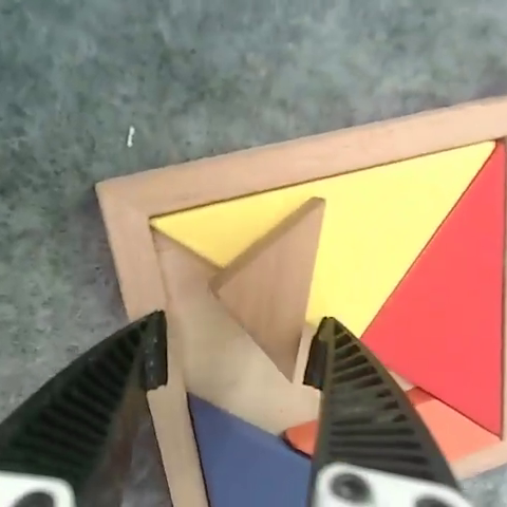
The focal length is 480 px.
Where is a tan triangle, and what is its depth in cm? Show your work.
Position in the image: (261, 287)
Edge pixels: (218, 273), (309, 289)
Size in the image = sqrt((309 - 218)**2 + (289 - 273)**2) = 92 px
Actual size ~ 2.6 cm
Distance = focal length * actual size / size in the image = 480 * 2.6 / 92 = 13.6 cm
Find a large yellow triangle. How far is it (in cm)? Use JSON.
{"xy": [386, 210], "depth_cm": 13.5}
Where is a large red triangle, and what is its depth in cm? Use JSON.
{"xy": [435, 333], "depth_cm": 15.0}
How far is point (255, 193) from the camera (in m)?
0.12
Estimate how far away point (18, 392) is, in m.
0.13
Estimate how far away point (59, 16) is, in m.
0.11
